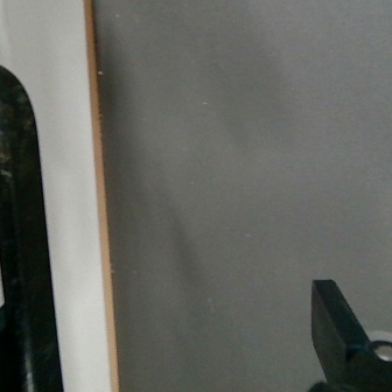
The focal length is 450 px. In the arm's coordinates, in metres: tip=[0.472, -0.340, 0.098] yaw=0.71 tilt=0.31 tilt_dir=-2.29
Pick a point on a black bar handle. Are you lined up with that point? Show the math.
Black bar handle: pixel (9, 204)
Where the gripper would land: (248, 221)
Offset right in the image ≈ -0.022 m
Offset up in the image ≈ 0.054 m
Image right, in the arm's axes = (cos(yaw), sin(yaw)) = (cos(0.71), sin(0.71)) = (0.758, 0.652)
Image up, in the arm's axes = (-sin(yaw), cos(yaw)) = (-0.652, 0.758)
Move = offset right × image right + offset up × image up = -0.022 × (0.758, 0.652) + 0.054 × (-0.652, 0.758) = (-0.052, 0.027) m
Goal = tip + move = (0.472, -0.340) + (-0.052, 0.027) = (0.420, -0.313) m
Distance to move = √((-0.052)² + 0.027²) = 0.059 m
Lined up (within 0.02 m)? 0.059 ≥ 0.02, so no
